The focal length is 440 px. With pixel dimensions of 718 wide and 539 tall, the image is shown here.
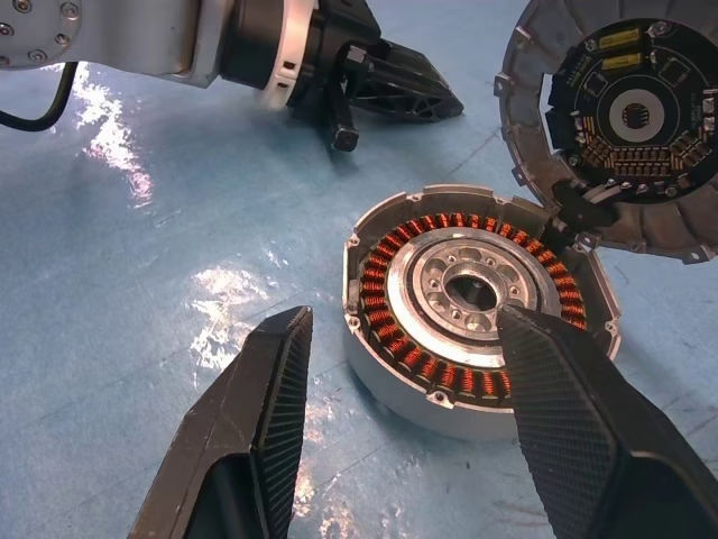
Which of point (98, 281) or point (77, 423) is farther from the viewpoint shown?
point (98, 281)

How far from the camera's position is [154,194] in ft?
0.703

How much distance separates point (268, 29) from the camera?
0.654 ft

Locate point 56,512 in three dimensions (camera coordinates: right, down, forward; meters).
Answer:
(-0.089, 0.073, 0.131)

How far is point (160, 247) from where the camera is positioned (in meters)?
0.194

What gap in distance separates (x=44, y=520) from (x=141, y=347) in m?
0.058

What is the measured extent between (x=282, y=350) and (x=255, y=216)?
0.141 metres

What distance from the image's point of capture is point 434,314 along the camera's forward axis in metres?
0.146

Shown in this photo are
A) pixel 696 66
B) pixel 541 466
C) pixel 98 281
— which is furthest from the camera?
pixel 98 281

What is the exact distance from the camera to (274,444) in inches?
2.68

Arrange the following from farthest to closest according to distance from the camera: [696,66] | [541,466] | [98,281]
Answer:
[98,281] → [696,66] → [541,466]

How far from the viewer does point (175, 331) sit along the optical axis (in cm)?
16.9

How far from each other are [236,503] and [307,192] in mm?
174

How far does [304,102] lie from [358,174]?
5.4cm

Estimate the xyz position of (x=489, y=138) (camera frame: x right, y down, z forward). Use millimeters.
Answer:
(79, -76, 256)

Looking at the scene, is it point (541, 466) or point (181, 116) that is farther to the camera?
point (181, 116)

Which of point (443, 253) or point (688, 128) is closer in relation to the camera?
point (688, 128)

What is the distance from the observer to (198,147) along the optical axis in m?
0.238

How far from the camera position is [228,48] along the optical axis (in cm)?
20.3

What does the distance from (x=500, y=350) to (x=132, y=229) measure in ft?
0.541

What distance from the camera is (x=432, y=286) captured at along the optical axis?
0.508 feet

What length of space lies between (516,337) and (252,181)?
0.165 metres

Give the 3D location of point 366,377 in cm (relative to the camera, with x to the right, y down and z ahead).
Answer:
(0.4, 3.5, 14.4)
